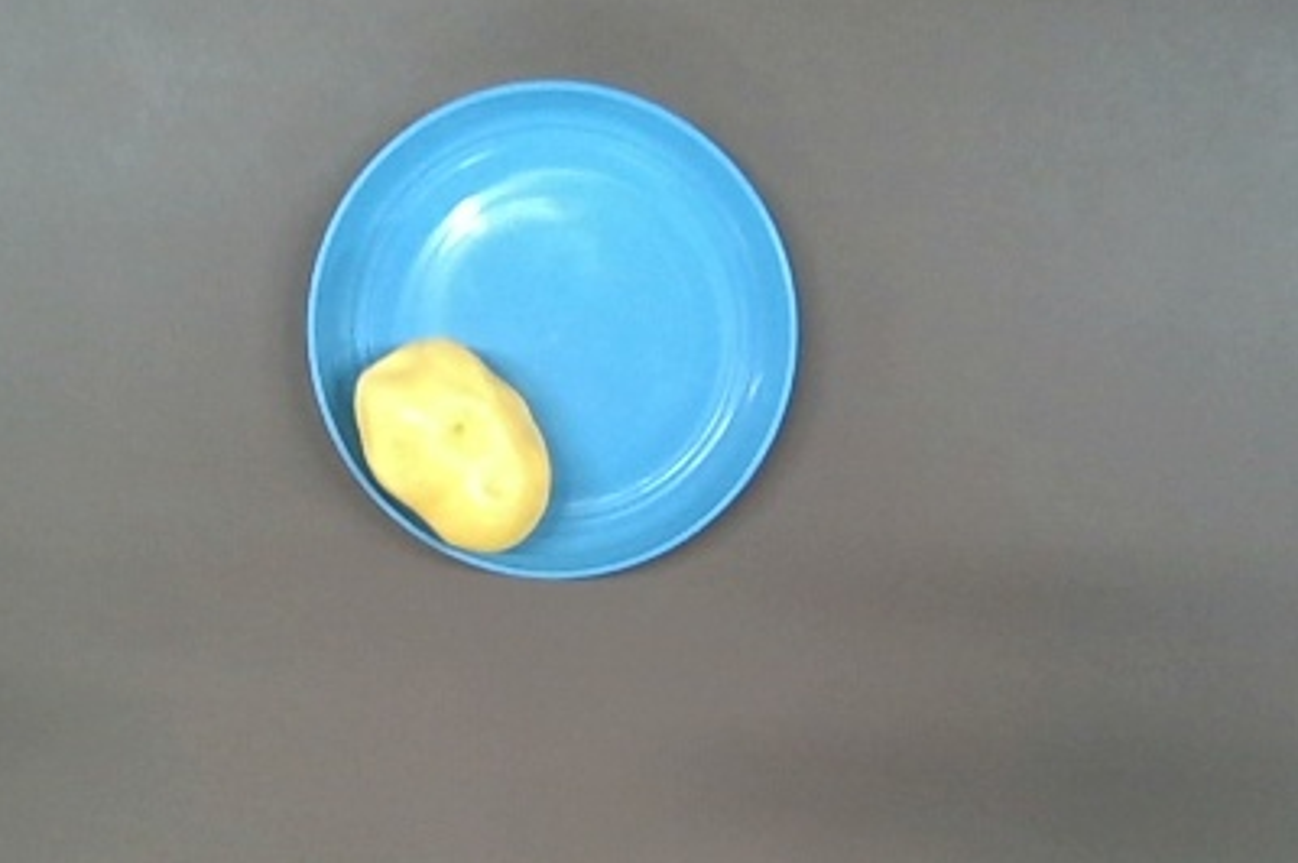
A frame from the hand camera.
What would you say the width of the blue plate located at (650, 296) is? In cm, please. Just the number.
20.3
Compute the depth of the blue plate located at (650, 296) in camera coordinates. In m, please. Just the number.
0.526
